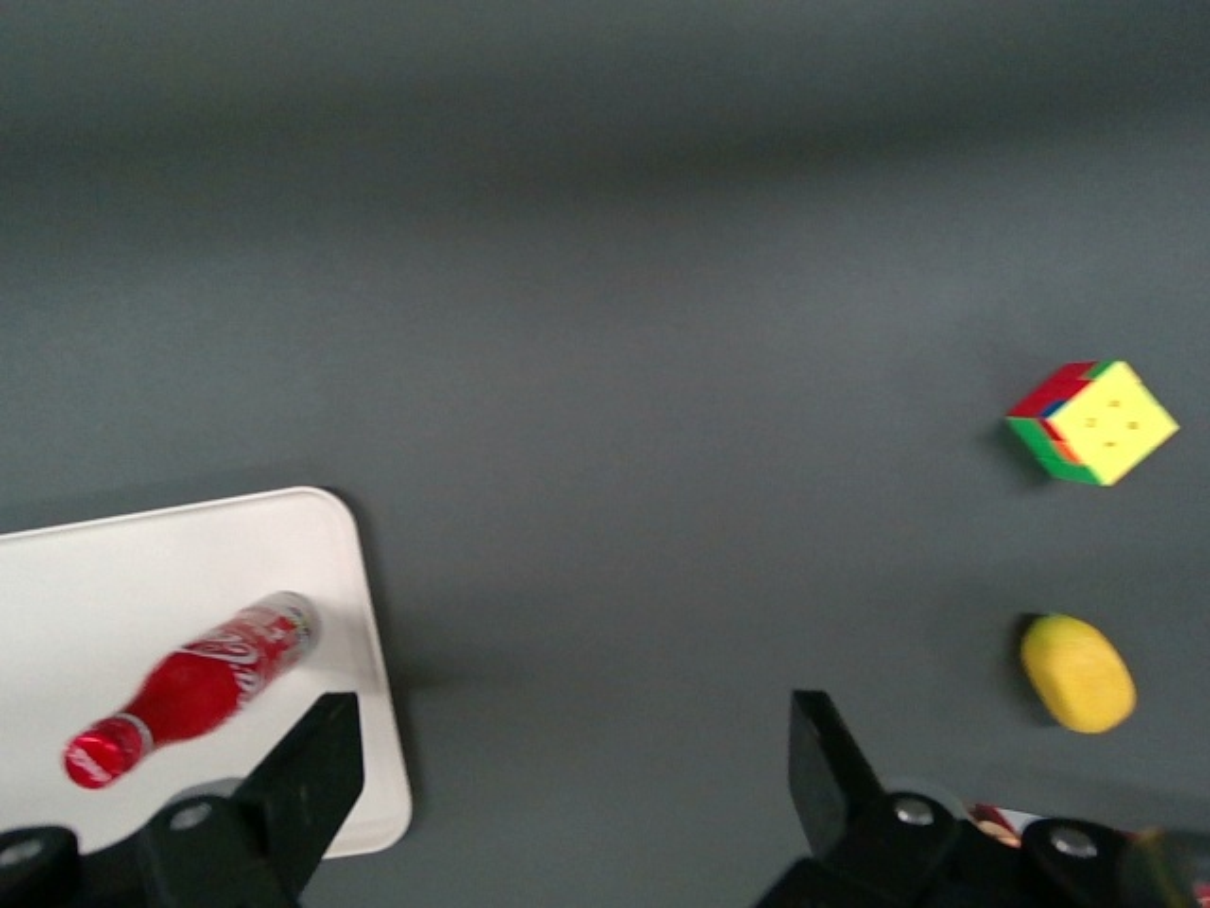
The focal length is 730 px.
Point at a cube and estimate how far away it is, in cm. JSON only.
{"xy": [1093, 420], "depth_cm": 44.2}
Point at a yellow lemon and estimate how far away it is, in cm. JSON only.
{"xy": [1080, 670], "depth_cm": 46.4}
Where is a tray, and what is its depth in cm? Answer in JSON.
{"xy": [114, 587], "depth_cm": 50.7}
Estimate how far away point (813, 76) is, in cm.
48.0
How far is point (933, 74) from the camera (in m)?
0.480
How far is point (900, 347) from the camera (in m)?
0.494
